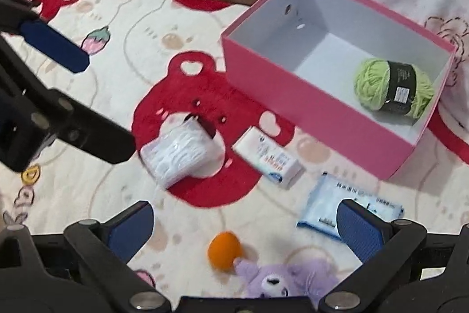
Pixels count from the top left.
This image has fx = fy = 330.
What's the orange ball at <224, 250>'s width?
Somewhere near 3.6 centimeters.

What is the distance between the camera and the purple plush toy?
It's roughly 33.2 centimeters from the lens.

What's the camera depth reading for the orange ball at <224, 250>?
Maybe 34.8 centimeters.

